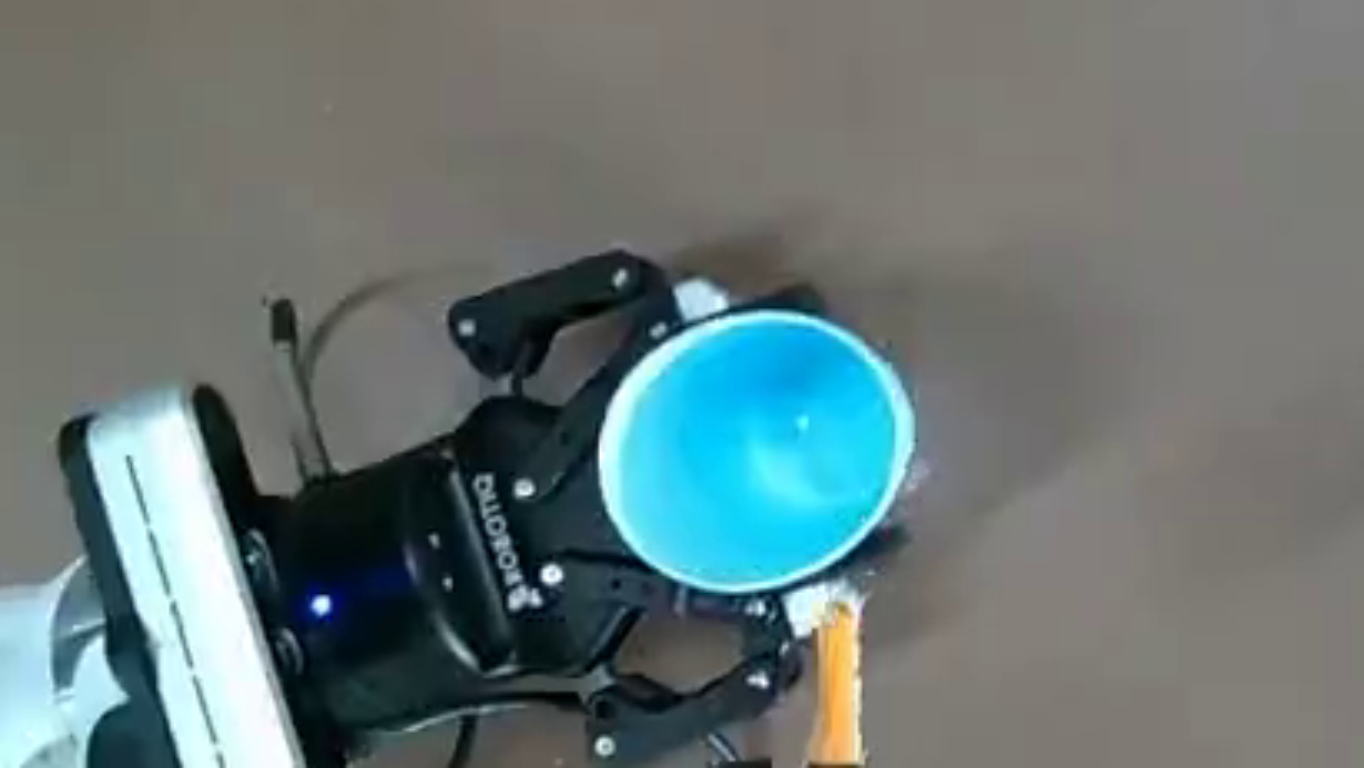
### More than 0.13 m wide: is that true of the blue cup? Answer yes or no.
no

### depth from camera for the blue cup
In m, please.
Looks like 0.378 m.

